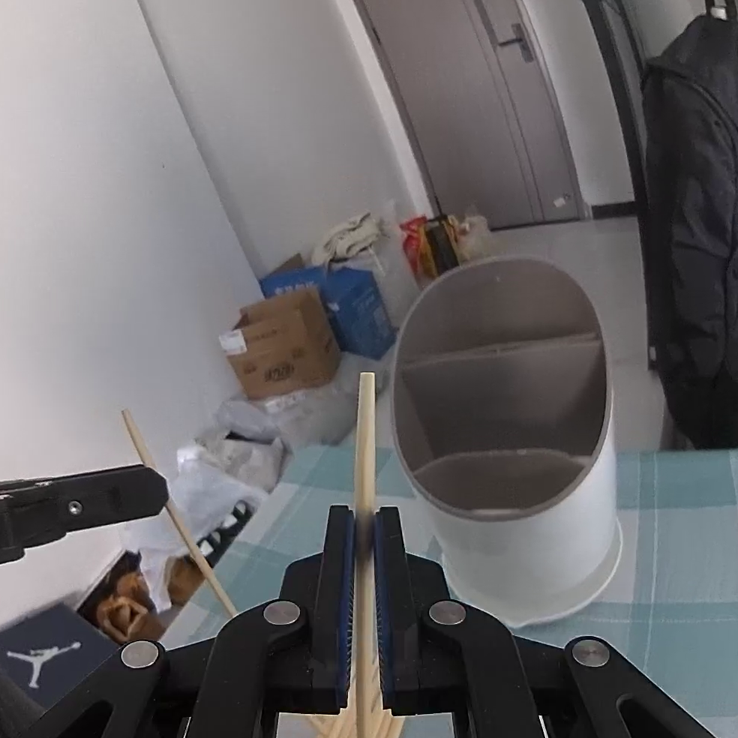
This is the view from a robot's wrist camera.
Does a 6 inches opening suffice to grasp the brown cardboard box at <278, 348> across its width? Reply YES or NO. NO.
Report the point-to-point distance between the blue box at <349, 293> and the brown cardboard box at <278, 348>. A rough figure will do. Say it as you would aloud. Thirteen inches.
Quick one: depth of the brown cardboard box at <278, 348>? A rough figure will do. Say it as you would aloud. Forty-seven inches.
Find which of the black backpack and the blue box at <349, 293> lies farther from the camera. The blue box.
